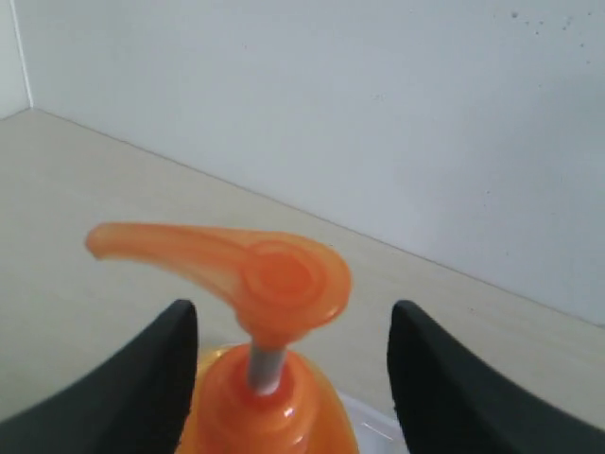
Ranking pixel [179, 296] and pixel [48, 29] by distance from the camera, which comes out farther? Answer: pixel [48, 29]
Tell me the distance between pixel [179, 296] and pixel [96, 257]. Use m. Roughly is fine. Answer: 0.10 meters
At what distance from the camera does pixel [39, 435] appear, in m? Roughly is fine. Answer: 0.07 meters
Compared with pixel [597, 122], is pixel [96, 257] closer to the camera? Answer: no
